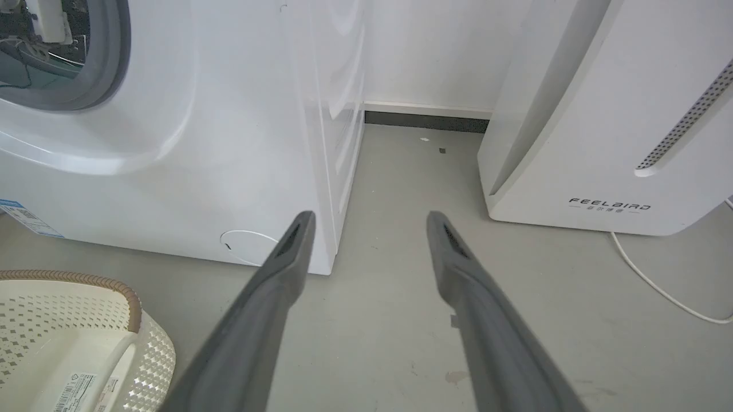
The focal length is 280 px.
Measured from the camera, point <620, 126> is 14.9 inches away.
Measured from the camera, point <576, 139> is 16.0 inches away.
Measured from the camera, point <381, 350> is 17.1 inches away.
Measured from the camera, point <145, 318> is 12.6 inches away.
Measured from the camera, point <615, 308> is 18.8 inches away.
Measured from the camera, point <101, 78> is 10.3 inches away.
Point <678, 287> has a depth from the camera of 19.6 inches.
